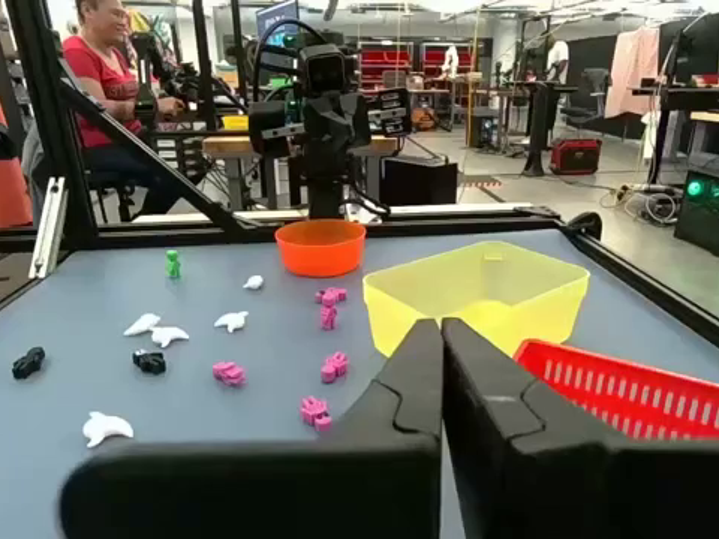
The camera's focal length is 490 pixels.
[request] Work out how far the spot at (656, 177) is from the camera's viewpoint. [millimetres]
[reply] 3449 millimetres
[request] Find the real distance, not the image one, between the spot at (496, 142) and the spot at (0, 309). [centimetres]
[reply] 411.5 centimetres
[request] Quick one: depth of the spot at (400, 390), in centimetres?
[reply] 7.2 centimetres
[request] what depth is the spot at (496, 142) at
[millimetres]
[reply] 4178 millimetres
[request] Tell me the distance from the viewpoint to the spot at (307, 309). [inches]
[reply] 20.8 inches
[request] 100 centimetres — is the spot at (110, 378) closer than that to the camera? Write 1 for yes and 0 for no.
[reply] 1
